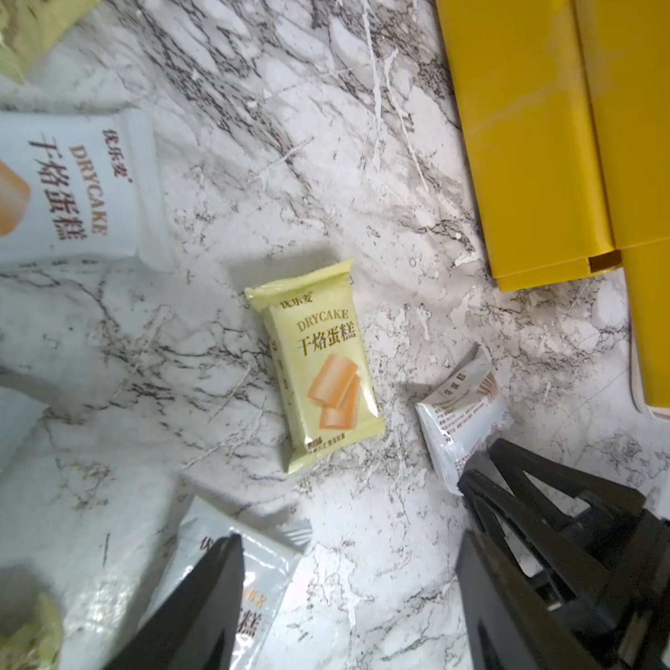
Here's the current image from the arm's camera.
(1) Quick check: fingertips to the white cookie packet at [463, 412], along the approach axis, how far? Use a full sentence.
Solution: Along the gripper's pointing direction, the white cookie packet at [463, 412] lies ahead of the fingertips by 10.6 centimetres.
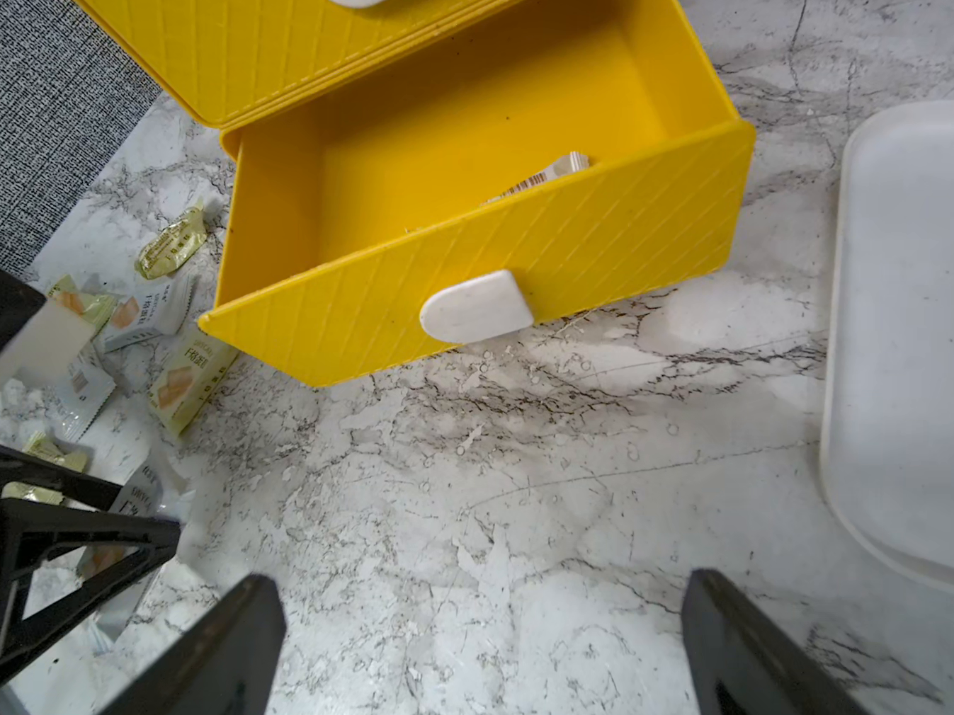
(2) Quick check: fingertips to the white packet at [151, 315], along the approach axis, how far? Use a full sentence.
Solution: Along the gripper's pointing direction, the white packet at [151, 315] lies ahead of the fingertips by 30.9 centimetres.
